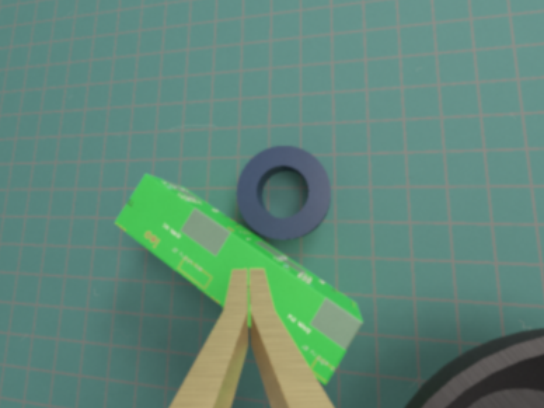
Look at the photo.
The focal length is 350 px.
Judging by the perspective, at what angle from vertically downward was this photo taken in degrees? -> 11°
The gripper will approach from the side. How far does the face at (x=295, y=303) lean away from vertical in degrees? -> 90°
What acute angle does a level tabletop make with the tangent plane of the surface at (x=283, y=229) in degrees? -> 0°
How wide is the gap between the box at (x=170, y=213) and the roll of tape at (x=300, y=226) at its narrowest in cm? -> 0.5 cm
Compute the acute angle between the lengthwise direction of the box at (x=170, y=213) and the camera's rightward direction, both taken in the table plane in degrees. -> 32°
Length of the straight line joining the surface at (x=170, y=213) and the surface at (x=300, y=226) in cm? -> 7.5 cm
